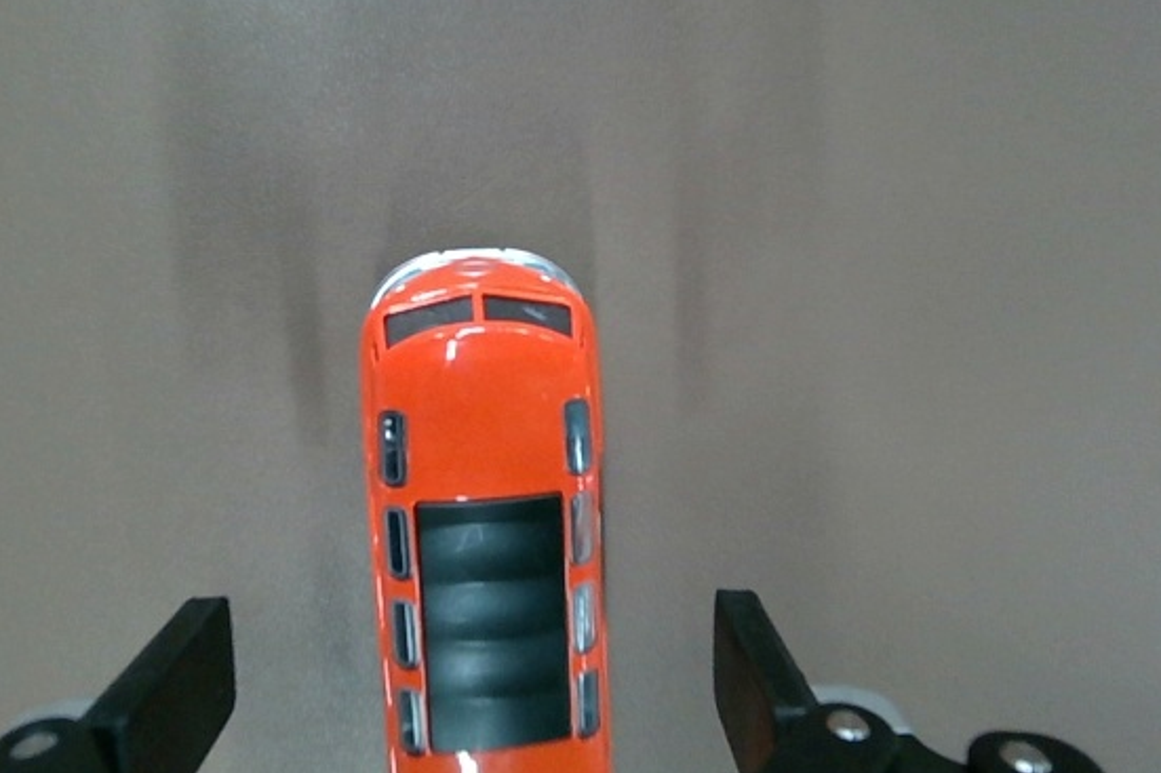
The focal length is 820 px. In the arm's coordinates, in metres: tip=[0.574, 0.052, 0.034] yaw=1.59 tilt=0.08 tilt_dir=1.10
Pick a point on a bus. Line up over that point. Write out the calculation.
Bus: at (481, 523)
Where the gripper would land: (477, 610)
Error right in the picture ≈ 0.001 m
Error up in the picture ≈ 0.024 m
Picture right, in the arm's axes = (cos(yaw), sin(yaw)) = (cos(1.59), sin(1.59)) = (-0.019, 1.000)
Picture up, in the arm's axes = (-sin(yaw), cos(yaw)) = (-1.000, -0.019)
Move = error right × picture right + error up × picture up = 0.001 × (-0.019, 1.000) + 0.024 × (-1.000, -0.019) = (-0.024, 0.001) m
Goal = tip + move = (0.574, 0.052) + (-0.024, 0.001) = (0.550, 0.053) m
Distance to move = √((-0.024)² + 0.001²) = 0.024 m
Already lined up (within 0.02 m)? 0.024 ≥ 0.02, so no
